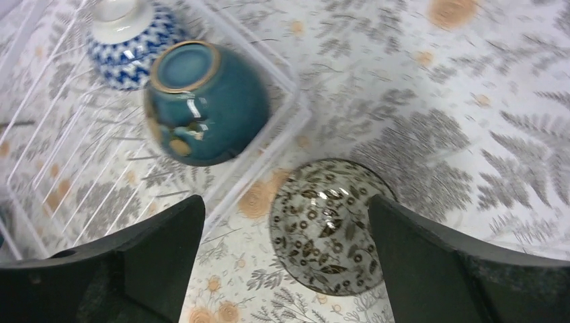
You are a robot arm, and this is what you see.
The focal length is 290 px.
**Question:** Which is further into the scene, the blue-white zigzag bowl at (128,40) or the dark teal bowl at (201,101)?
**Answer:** The blue-white zigzag bowl.

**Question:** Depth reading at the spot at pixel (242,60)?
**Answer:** 254 mm.

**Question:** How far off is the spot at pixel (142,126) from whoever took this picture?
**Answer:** 402 mm.

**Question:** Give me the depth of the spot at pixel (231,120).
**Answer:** 246 mm.

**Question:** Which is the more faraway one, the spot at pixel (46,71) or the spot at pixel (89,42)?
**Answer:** The spot at pixel (46,71).

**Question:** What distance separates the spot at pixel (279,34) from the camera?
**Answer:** 335 mm.

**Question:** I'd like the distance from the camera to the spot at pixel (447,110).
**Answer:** 272 mm.

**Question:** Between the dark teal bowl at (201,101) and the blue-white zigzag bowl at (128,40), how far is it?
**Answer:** 121 mm.

